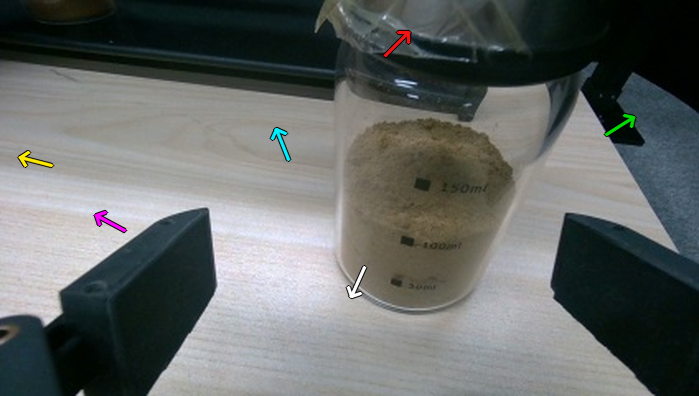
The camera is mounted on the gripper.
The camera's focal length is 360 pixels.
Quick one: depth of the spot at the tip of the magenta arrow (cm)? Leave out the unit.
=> 17.7
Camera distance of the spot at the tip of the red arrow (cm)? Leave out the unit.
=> 8.5
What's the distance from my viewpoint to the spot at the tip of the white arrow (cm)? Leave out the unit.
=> 15.4
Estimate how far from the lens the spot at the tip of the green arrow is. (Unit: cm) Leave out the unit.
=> 164.9
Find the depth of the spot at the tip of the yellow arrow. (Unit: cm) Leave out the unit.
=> 20.5
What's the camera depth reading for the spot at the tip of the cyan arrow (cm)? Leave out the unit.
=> 23.7
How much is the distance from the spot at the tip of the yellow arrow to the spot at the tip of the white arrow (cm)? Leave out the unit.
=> 20.7
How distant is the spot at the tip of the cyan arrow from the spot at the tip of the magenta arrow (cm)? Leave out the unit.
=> 11.2
